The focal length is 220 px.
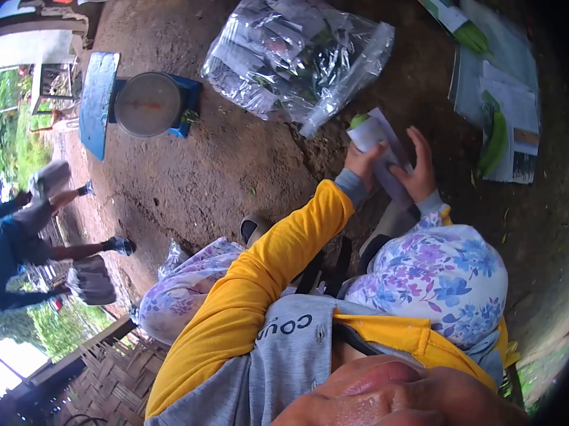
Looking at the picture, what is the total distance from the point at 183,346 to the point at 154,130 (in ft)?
2.01

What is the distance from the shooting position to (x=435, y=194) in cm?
34.8

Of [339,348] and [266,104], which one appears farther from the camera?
[266,104]

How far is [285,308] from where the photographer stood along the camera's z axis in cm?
23.9

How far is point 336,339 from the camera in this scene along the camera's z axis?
0.656ft

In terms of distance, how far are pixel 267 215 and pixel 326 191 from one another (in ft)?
1.03

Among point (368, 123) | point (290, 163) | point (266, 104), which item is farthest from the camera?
point (290, 163)

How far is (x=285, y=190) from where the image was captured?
60.1cm

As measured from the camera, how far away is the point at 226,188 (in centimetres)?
66.5

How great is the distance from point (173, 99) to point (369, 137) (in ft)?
1.78

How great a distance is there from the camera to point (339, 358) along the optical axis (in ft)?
0.59

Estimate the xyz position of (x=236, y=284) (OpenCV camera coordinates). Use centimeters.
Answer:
(-6.5, 9.9, 28.4)

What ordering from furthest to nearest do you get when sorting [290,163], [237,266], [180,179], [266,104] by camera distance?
1. [180,179]
2. [290,163]
3. [266,104]
4. [237,266]

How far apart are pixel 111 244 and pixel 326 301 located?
4.293 feet

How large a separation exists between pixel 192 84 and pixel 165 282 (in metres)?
0.57

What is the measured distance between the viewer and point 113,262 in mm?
1457

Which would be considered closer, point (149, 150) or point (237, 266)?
point (237, 266)

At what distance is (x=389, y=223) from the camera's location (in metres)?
0.50

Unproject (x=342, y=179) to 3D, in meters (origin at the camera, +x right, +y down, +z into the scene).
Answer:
(0.101, -0.059, 0.369)

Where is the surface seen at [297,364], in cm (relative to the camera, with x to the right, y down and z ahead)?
(1.4, 13.3, 15.9)

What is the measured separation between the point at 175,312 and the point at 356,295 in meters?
0.31

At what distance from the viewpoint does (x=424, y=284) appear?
0.581 feet
